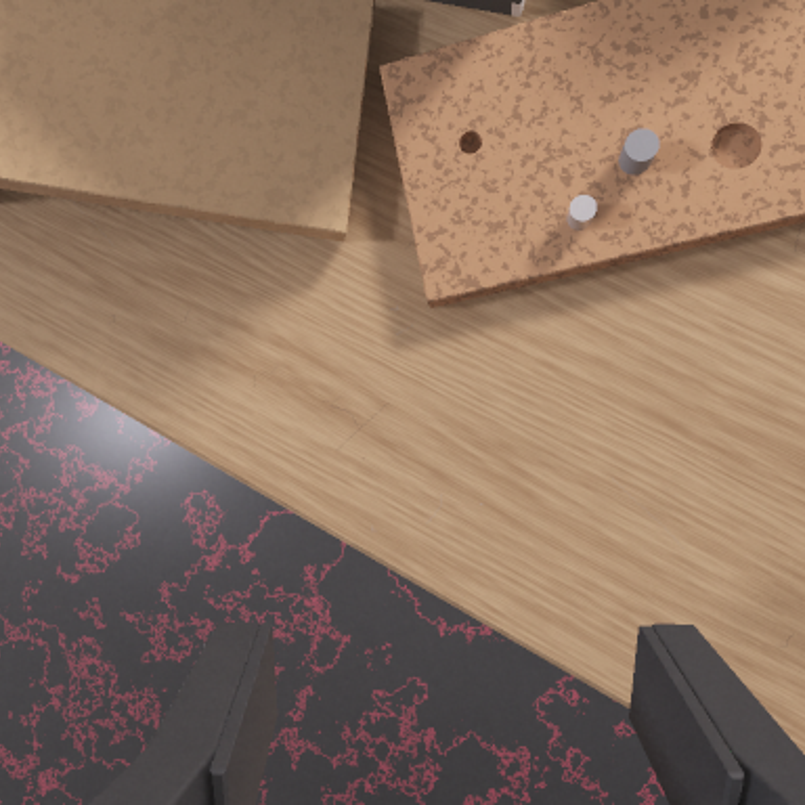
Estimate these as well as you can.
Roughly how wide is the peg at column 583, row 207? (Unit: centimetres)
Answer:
About 0.7 cm.
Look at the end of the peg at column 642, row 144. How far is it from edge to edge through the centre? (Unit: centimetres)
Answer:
About 0.9 cm.
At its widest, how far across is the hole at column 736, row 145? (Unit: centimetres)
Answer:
About 1.3 cm.
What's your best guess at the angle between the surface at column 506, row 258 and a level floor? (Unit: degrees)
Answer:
About 0 degrees.
